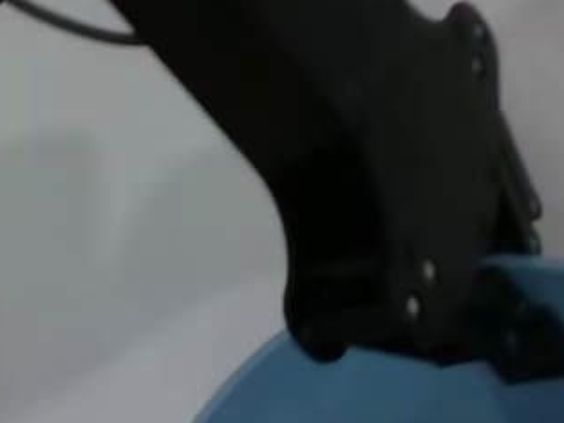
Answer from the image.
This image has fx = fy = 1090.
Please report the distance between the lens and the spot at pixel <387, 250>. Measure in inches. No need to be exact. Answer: 9
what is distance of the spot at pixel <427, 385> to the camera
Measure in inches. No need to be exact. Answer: 12
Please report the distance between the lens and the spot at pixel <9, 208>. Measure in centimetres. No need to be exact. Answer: 43
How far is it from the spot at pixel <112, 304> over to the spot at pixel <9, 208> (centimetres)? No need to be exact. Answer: 7
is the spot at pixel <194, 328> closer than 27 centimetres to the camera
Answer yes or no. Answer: No
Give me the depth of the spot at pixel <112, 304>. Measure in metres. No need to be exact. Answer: 0.39
